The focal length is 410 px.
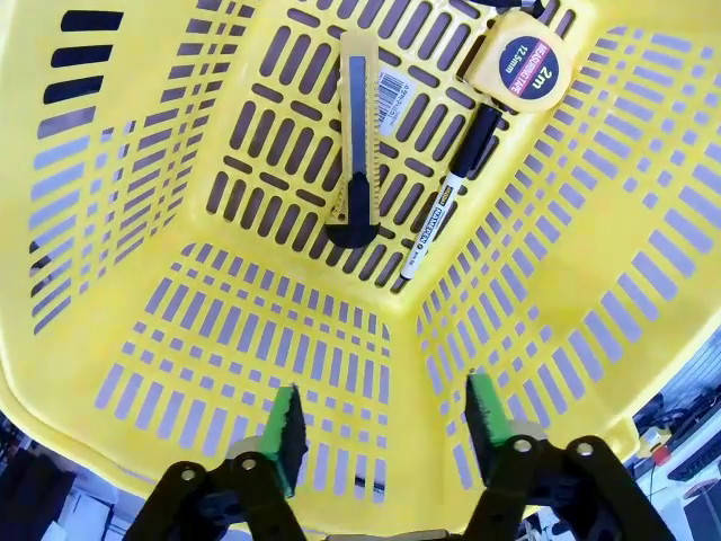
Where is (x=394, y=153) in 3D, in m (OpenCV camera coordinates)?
(0.025, -0.078, 0.259)

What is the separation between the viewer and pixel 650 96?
15.5 cm

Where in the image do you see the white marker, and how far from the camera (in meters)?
(448, 194), 0.264 meters

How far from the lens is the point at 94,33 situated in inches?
3.67

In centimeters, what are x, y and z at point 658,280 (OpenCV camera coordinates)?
(12.3, 0.3, 13.4)

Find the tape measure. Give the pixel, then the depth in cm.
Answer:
(526, 67), 20.4 cm

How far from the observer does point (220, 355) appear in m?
0.224

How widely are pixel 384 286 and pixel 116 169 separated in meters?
0.210

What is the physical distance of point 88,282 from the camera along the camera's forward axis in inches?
6.98

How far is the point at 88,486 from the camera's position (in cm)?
220.5

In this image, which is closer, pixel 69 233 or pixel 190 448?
pixel 69 233

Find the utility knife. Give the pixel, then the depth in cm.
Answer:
[357,141], 24.7 cm

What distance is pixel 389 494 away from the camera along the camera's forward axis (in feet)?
0.684

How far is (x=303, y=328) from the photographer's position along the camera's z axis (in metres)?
0.269

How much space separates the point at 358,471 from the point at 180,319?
0.137m

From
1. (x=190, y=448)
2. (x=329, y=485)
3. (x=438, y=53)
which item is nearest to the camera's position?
(x=190, y=448)

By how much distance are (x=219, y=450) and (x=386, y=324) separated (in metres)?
0.165

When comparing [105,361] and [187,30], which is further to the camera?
[105,361]

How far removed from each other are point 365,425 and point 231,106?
0.218m

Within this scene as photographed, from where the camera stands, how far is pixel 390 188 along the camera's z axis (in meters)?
0.272
